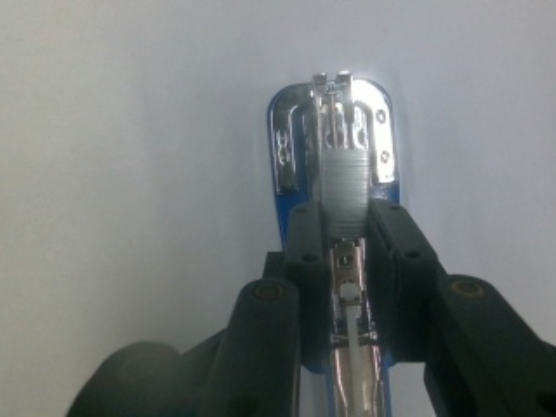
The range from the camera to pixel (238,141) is one hundred seventy-nine millimetres.
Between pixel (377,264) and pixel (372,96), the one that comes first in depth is pixel (377,264).
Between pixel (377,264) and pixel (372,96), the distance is ninety-four millimetres.
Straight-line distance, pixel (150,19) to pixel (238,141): seventy-one millimetres.
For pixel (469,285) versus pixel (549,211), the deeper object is pixel (549,211).
